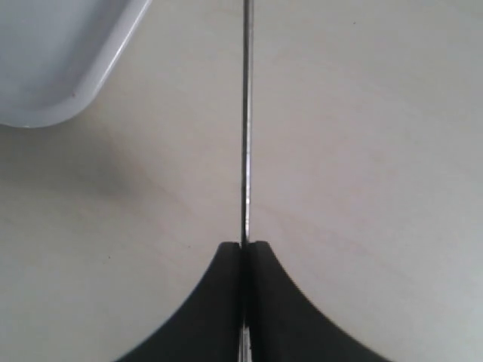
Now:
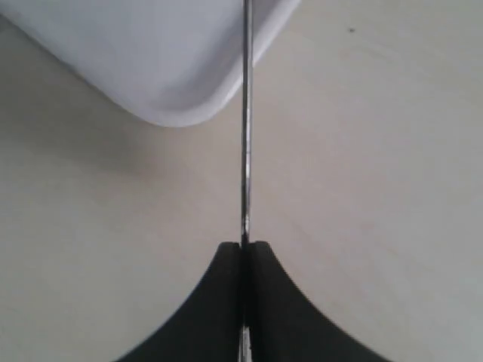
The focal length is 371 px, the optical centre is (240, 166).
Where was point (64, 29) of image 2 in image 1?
out of view
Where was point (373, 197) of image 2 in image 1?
[257, 164]
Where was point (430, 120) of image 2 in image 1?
[302, 81]
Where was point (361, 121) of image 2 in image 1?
[236, 88]
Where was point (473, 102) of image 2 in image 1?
[340, 60]
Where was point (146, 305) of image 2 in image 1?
[33, 308]
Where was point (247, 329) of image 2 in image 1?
on the gripper
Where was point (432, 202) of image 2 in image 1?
[311, 162]
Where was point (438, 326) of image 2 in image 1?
[329, 280]
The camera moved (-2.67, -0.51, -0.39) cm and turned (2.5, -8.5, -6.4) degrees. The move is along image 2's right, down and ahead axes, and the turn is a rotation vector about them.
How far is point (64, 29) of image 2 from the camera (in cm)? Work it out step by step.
Match in image 1: out of view, so can't triangulate
Depth by eye ≈ 16.7 cm
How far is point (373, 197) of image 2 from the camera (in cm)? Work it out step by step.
Match in image 1: (257, 164)
Lens distortion: small
Corrected for the turn = (257, 164) rotated by (-2.5, 8.5, 6.4) degrees = (312, 185)
Disparity in x = 312 - 373 = -61 px
Pixels from centre = 312 - 240 = 72 px
Depth = (focal length · move right - pixels from centre · move ahead) / disparity = (371 · (-2.67) - 72 · (-0.39)) / (-61) = (-990.57 - (-28.08)) / (-61) = -962.49 / (-61) = 15.8 cm
